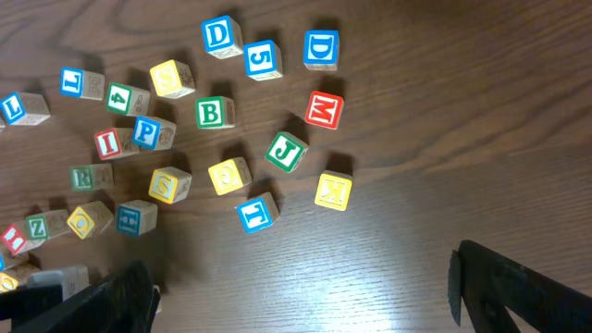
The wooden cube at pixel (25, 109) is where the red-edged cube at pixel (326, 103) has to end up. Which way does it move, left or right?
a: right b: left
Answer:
b
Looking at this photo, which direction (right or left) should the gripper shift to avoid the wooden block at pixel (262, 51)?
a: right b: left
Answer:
a
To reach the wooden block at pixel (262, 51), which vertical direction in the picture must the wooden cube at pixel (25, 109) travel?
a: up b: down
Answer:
a
